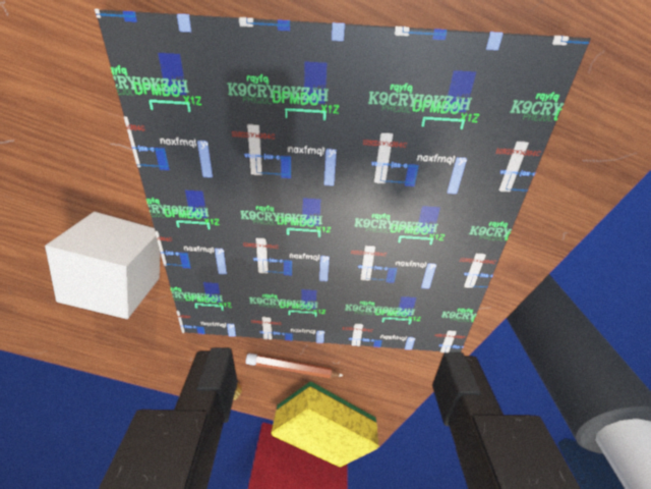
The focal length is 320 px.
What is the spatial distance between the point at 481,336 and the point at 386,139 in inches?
8.49

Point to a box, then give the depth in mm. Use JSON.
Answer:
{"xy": [334, 168], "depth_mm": 201}

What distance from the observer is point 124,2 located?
0.585 ft

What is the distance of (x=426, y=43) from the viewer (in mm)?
164

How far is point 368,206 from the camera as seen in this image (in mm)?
214

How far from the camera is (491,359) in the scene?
1289 mm

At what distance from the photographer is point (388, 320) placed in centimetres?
26.9

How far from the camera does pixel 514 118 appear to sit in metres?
0.18

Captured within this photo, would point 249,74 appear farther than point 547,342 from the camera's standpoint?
No

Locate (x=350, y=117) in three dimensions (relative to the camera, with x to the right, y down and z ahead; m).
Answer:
(0.014, -0.072, 0.185)

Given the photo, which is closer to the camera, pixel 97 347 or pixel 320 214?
pixel 320 214

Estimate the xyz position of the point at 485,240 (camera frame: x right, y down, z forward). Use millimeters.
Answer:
(111, -2, 223)

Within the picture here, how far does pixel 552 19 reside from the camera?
173 mm

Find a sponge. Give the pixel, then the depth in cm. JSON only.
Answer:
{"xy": [326, 425], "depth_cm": 33.5}

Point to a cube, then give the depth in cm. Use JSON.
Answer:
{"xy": [105, 264], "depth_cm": 21.3}

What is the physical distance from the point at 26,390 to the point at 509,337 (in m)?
2.21

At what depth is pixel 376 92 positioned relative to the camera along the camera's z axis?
17.7cm

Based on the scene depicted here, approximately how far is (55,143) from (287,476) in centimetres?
168.1

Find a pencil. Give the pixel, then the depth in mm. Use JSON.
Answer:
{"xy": [291, 366], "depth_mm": 328}

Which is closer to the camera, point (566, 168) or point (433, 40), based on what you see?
point (433, 40)

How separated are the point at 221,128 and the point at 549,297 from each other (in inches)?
18.85
